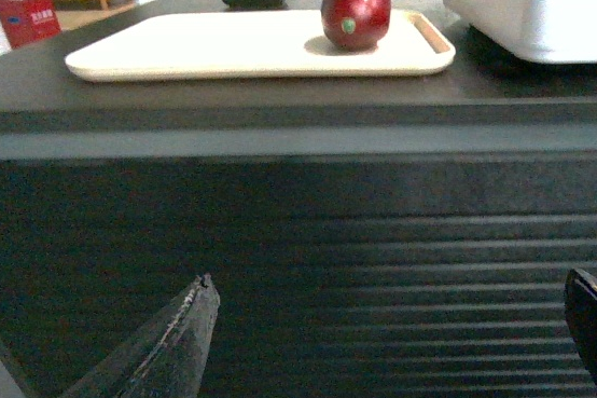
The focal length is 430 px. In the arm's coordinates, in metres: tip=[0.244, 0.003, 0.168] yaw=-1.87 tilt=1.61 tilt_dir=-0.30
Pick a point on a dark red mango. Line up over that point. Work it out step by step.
Dark red mango: at (355, 15)
Going straight down, the gripper lands at: (381, 382)
Error right in the image ≈ -0.002 m
Error up in the image ≈ 0.302 m
Image right, in the arm's axes = (cos(yaw), sin(yaw)) = (cos(-1.87), sin(-1.87)) = (-0.295, -0.956)
Image up, in the arm's axes = (-sin(yaw), cos(yaw)) = (0.956, -0.295)
Move = error right × image right + error up × image up = -0.002 × (-0.295, -0.956) + 0.302 × (0.956, -0.295) = (0.289, -0.087) m
Goal = tip + move = (0.244, 0.003) + (0.289, -0.087) = (0.533, -0.084) m
Length of the move = √(0.289² + (-0.087)²) = 0.302 m
Lined up to begin with (within 0.02 m)? 0.302 ≥ 0.02, so no
